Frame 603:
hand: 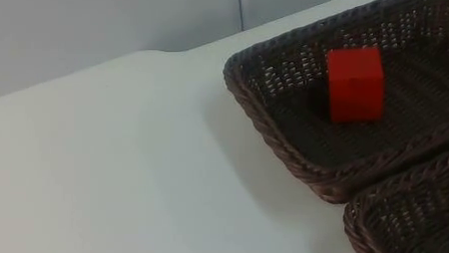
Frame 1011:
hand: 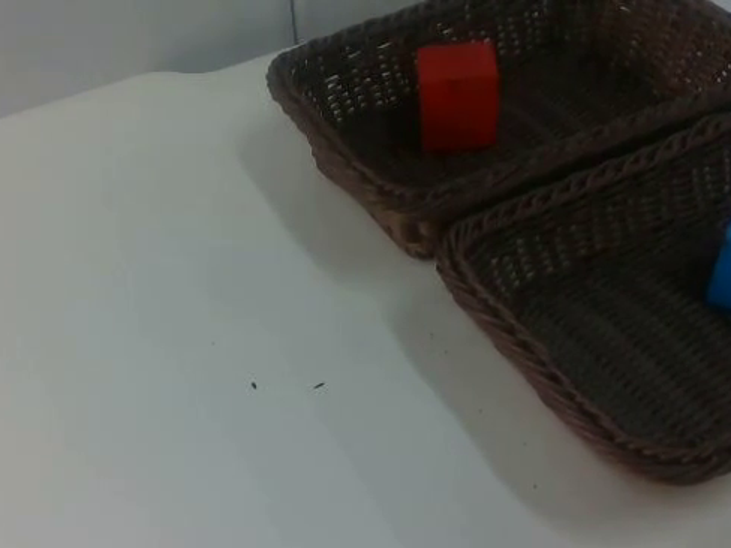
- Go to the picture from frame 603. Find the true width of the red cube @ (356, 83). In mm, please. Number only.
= 50
